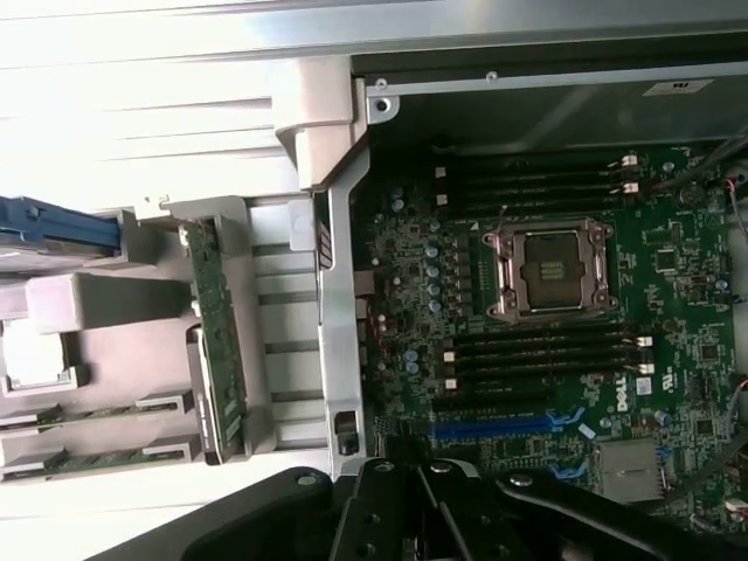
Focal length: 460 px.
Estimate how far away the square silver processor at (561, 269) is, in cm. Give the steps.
Physical span ≈ 8.5 cm
Opposite edges: (497, 274), (605, 267)
Apparent span = √((605 - 497)² + (274 - 267)²) = 108 px
Distance = focal length · physical span / apparent span = 460 · 8.5 / 108 = 36.2 cm
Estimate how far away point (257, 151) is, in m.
0.371
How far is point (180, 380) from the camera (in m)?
0.360
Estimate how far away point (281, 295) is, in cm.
37.2
